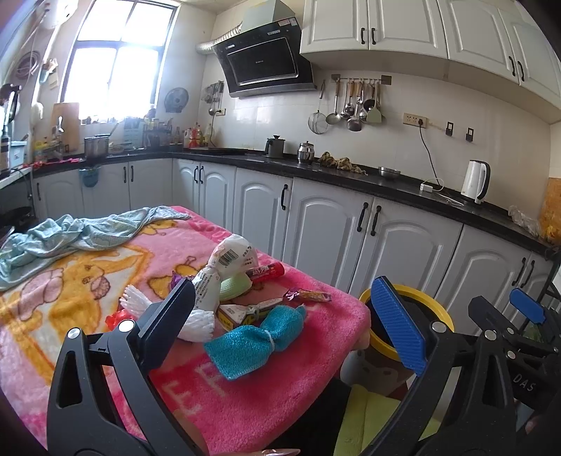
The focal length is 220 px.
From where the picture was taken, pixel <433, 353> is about 51 mm away.
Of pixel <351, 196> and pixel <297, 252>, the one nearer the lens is pixel <351, 196>.
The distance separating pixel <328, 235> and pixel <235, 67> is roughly 1661 mm.
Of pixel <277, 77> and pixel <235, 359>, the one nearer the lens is pixel <235, 359>.
